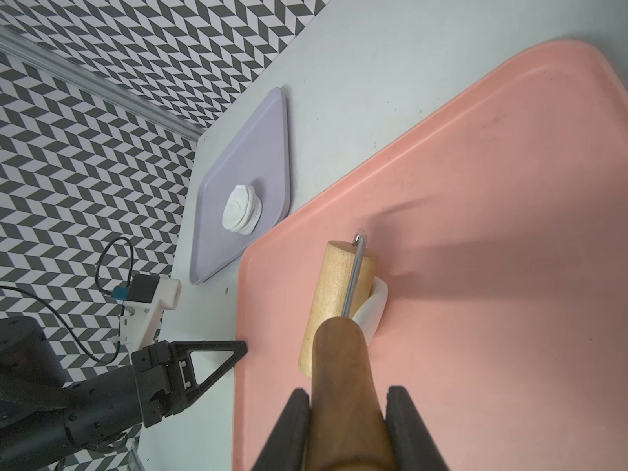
Prompt: Need depth of the dumpling wrappers located at (241, 209) from the camera. Answer in centimeters. Digits only.
Response: 37.8

Prompt: Let me know the depth of point (610, 183). Answer in centimeters. Digits only.
Response: 12.4

Prompt: Between point (323, 123) and point (408, 42), which is at greater depth?
Response: point (323, 123)

Prompt: how far away is point (325, 388) from the camera in this shot
Answer in centimeters. Digits only.
Response: 7.9

